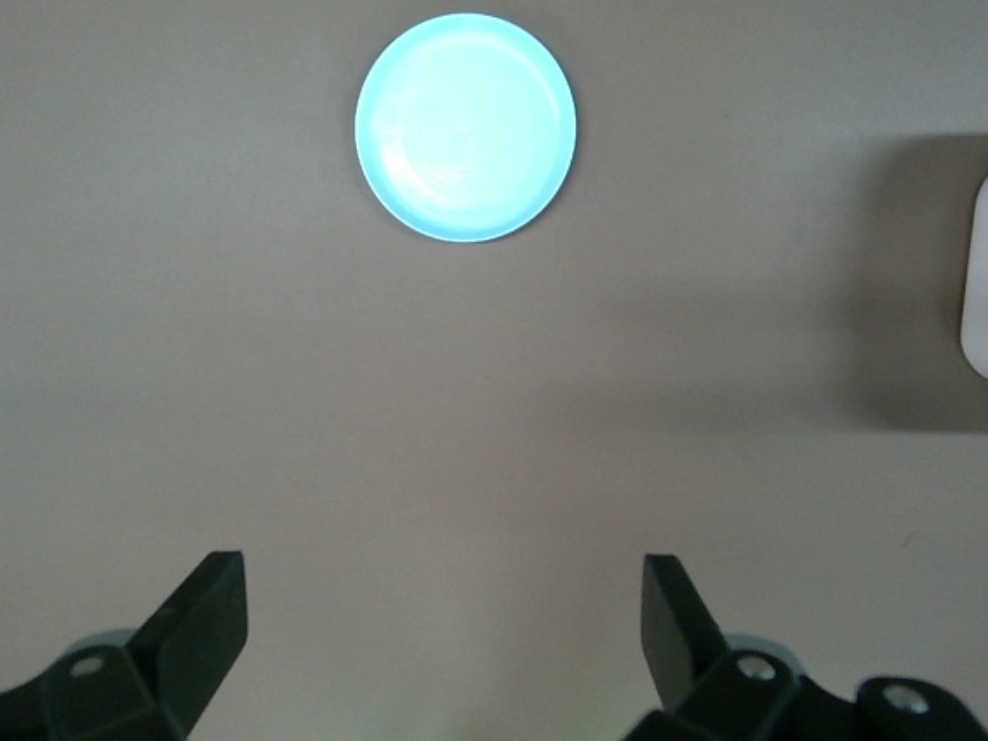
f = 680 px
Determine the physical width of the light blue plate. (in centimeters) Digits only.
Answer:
18.5
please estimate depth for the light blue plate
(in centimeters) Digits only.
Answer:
57.1
